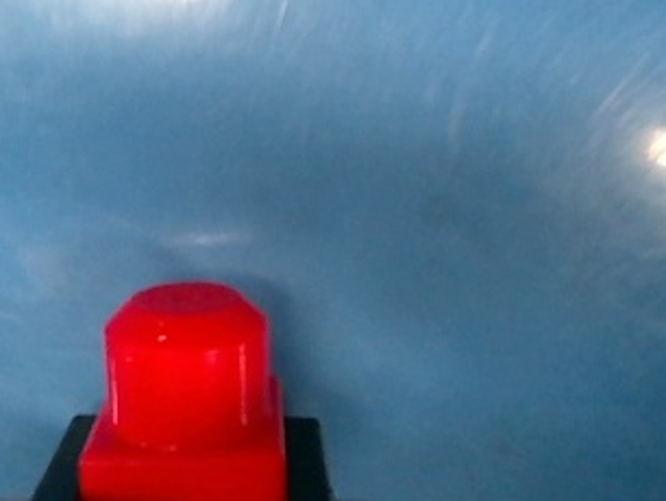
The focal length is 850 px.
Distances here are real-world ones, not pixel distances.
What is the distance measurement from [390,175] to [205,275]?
4.0cm

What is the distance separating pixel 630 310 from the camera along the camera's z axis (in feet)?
0.568

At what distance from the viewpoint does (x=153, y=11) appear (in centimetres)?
15.0

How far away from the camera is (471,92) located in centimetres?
16.0

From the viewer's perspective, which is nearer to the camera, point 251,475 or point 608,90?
point 251,475

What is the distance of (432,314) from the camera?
16.9 cm

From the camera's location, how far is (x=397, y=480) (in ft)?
0.582

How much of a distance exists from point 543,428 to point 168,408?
82 mm

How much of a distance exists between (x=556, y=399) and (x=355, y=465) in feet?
0.138

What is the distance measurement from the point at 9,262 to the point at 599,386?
0.119 meters

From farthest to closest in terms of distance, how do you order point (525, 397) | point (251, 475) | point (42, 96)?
1. point (525, 397)
2. point (42, 96)
3. point (251, 475)

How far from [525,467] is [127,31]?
117 millimetres

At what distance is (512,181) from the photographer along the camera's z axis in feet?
0.540

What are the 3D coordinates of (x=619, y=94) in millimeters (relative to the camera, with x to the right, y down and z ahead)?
(53, -29, 162)

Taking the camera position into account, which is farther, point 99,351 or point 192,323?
point 99,351

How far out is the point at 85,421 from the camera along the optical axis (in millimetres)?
157

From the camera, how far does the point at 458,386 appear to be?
0.570 ft

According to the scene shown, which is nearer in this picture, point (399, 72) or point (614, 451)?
point (399, 72)

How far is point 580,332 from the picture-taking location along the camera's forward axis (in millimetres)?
173

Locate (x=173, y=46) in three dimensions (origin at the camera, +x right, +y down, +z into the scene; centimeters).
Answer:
(-3.0, -3.8, 15.2)

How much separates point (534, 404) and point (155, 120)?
94 millimetres

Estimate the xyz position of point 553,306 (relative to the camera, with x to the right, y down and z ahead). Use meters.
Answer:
(0.043, 0.010, 0.171)

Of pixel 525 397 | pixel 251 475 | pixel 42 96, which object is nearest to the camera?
pixel 251 475
